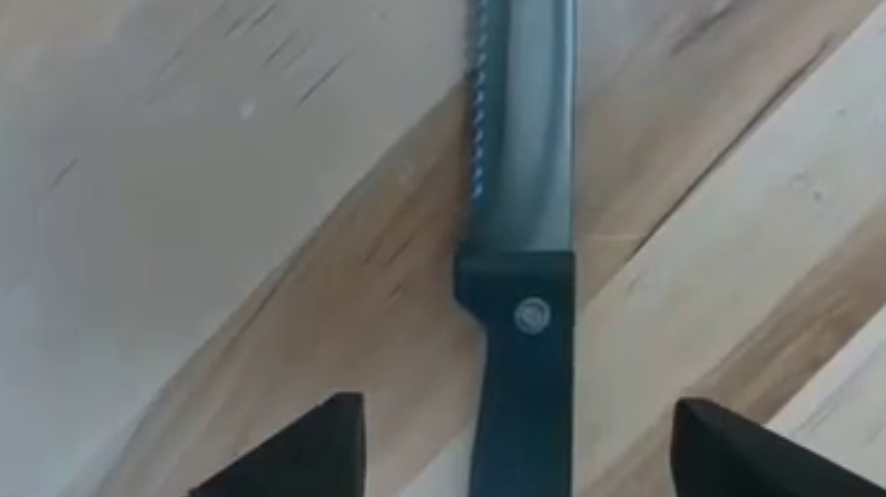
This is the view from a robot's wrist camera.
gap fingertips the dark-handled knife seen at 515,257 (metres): 0.039
